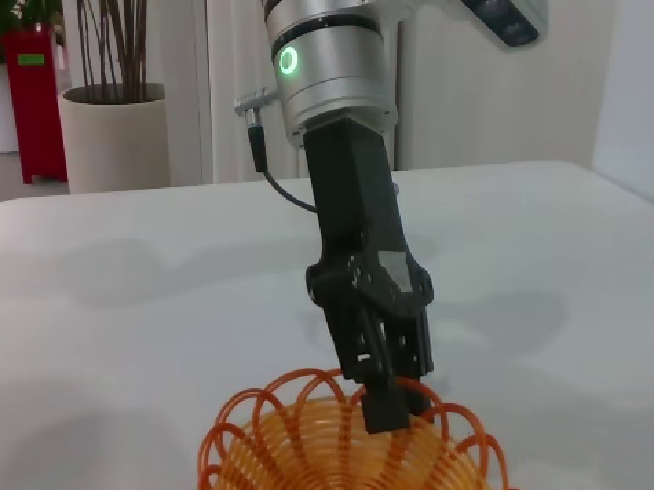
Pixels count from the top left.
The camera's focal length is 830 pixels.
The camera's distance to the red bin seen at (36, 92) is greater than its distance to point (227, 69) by 1.3 m.
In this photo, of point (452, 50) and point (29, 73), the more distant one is point (29, 73).
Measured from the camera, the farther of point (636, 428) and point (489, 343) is point (489, 343).
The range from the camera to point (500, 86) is 1.1 m.
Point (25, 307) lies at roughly 0.6 m from the camera.
